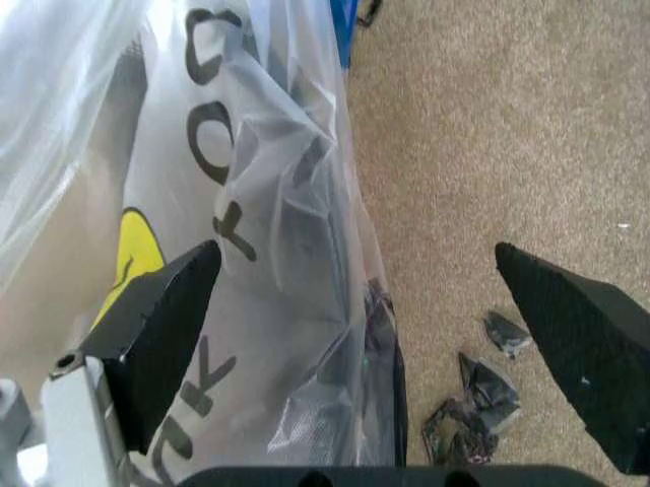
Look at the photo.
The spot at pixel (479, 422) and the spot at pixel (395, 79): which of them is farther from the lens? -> The spot at pixel (395, 79).
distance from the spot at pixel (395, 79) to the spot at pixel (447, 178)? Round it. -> 0.11 m.
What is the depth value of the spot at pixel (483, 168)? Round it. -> 0.35 m.
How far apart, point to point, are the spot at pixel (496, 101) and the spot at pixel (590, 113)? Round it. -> 0.09 m.
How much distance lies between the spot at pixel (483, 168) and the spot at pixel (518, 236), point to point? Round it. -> 0.06 m.
